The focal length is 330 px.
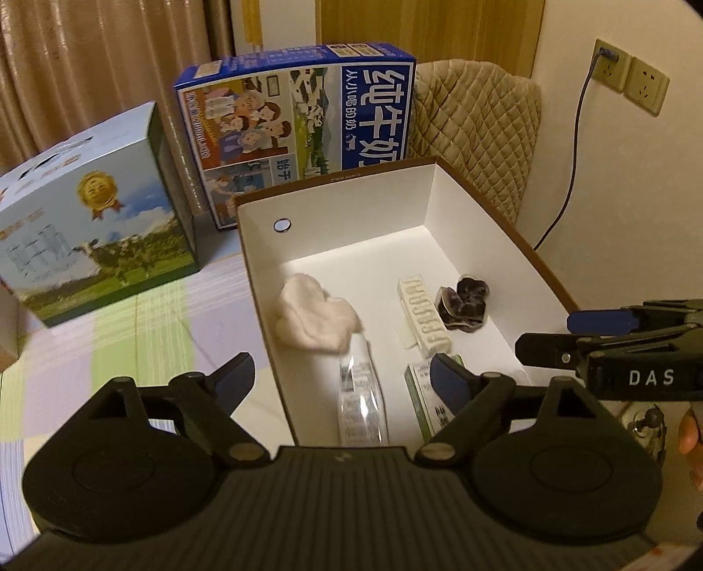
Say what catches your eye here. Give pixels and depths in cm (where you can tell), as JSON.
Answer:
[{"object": "cream ribbed pack", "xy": [424, 314], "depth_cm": 31.2}, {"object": "cow-picture box", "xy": [92, 229], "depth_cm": 28.2}, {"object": "clear tube", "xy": [362, 397]}, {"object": "pink cloth", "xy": [314, 314], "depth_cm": 30.4}, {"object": "blue milk carton box", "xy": [303, 128], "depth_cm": 36.0}, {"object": "open white cardboard box", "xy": [351, 206], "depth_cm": 37.8}]

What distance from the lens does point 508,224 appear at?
295mm

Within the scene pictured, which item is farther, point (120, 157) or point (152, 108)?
point (152, 108)

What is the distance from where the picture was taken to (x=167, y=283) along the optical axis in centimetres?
39.1

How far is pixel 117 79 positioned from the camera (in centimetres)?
81.5

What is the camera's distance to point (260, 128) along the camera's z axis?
0.346 metres

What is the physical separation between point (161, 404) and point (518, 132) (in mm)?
724

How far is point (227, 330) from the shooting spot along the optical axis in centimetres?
35.2

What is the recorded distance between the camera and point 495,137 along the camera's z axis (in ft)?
1.822

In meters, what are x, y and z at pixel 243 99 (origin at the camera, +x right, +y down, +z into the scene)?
(-0.110, -0.198, 0.312)

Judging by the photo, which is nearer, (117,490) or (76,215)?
(117,490)

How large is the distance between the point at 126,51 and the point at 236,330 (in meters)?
1.132

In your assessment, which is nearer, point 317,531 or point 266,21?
point 317,531

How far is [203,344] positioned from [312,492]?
32.9cm

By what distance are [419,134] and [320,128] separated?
7.35 inches

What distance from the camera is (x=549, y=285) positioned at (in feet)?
0.832

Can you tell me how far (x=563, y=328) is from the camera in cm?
24.5

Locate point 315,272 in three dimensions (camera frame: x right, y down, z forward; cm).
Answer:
(-3.4, -0.8, 39.9)
